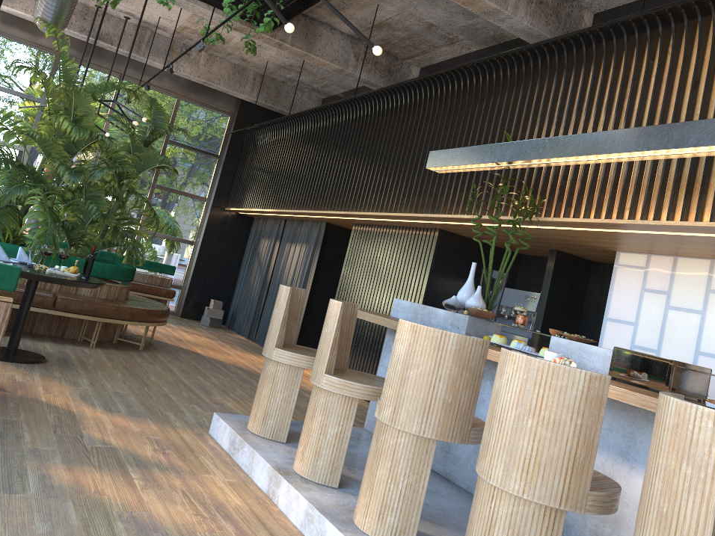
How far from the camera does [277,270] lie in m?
10.7

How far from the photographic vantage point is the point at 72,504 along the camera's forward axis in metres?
3.18

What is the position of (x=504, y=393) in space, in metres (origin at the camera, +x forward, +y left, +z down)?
(2.48, -0.55, 0.47)

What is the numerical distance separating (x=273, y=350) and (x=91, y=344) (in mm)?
3483

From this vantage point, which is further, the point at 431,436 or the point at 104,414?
the point at 104,414

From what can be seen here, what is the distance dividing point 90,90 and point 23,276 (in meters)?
3.81

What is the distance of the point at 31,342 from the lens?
6770 mm

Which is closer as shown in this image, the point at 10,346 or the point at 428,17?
the point at 10,346

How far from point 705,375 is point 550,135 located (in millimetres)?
2728

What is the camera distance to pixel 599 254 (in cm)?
605

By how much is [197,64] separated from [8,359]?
22.4 ft

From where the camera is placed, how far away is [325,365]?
377 cm

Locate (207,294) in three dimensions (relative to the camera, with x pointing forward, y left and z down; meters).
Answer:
(12.28, 2.65, 0.46)

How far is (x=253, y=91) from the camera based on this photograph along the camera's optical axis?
11.6m

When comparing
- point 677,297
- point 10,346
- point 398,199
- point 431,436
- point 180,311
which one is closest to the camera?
point 431,436

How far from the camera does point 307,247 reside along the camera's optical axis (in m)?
9.89

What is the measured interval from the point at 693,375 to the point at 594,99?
257 cm

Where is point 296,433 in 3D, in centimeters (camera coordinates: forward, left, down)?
(475, 41, 114)

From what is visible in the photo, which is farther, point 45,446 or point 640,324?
point 640,324

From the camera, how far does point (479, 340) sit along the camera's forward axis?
10.0 feet

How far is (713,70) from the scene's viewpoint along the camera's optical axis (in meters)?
3.93

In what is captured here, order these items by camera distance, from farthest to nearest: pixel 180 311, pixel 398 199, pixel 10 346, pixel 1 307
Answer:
1. pixel 180 311
2. pixel 398 199
3. pixel 10 346
4. pixel 1 307

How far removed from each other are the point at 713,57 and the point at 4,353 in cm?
589
